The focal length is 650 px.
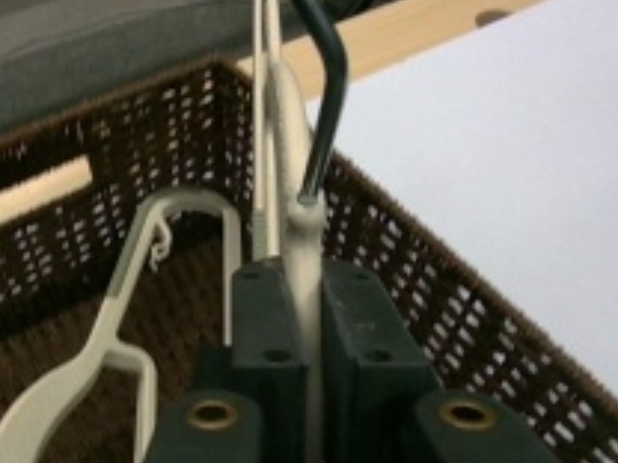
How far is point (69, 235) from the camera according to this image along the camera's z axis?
1.163 ft

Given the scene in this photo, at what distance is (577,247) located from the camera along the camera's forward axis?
441mm

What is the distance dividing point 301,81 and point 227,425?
0.516 meters

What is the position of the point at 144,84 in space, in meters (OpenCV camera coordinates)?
(-0.085, -0.075, 0.326)

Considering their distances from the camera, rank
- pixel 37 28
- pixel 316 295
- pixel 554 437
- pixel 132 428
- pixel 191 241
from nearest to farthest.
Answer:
1. pixel 316 295
2. pixel 554 437
3. pixel 132 428
4. pixel 191 241
5. pixel 37 28

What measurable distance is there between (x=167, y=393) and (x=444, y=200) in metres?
0.233

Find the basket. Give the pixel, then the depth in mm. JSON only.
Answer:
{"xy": [491, 342], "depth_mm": 270}

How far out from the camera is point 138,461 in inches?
11.26

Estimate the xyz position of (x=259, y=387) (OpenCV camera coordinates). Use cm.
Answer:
(-0.6, 1.9, 7.7)

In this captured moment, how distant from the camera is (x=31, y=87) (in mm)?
1522

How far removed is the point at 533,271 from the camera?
0.424m

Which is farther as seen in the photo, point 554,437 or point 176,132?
point 176,132

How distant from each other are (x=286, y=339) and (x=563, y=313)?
360 millimetres

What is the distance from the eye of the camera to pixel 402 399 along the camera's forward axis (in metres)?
0.079

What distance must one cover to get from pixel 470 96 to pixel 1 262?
1.241ft

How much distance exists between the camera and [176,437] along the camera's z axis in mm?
66

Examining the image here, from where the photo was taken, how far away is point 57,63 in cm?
159.1

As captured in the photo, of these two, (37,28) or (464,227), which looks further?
(37,28)

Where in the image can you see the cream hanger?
(301, 247)
